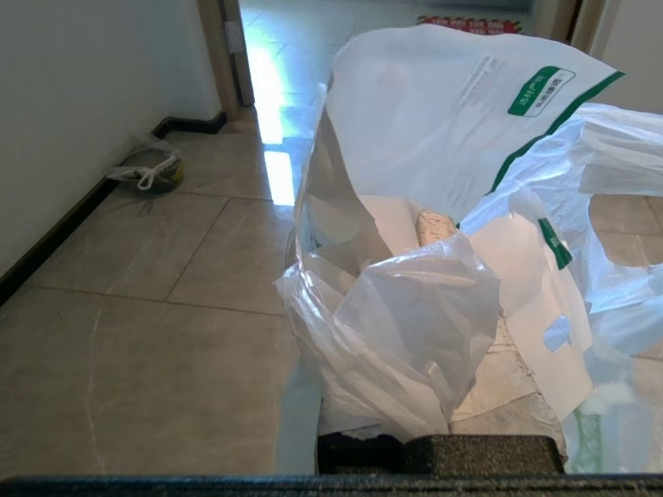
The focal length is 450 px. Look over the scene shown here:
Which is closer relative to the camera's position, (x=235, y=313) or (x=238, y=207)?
(x=235, y=313)

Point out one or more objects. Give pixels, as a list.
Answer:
- trash bag [455, 138]

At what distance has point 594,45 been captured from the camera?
121.2cm

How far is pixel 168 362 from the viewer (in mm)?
947

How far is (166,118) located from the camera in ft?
5.418

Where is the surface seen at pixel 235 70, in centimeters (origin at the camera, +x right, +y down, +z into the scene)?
(-35.0, -65.4, 167.2)

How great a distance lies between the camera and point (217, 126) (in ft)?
5.451

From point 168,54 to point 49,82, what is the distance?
0.446 metres

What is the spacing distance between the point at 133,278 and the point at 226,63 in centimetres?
87.8

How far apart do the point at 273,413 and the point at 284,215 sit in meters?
0.598

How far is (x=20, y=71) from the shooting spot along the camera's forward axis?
3.569 ft

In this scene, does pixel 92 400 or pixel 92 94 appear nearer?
pixel 92 400

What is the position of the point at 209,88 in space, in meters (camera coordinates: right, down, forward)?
(-0.418, -0.553, 1.588)

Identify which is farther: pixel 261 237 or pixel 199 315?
pixel 261 237

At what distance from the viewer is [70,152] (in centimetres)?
125.1

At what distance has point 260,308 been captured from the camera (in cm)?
104.0

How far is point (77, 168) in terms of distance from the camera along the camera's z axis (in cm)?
128.4

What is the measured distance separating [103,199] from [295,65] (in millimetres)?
1160
